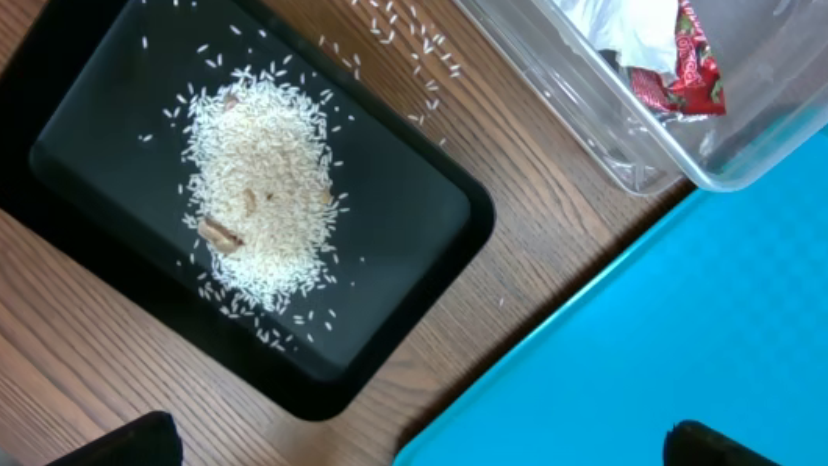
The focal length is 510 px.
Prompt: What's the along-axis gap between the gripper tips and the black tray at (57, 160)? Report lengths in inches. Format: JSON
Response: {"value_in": 9.7}

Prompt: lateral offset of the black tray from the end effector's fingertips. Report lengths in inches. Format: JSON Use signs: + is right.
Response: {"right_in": -9.4}

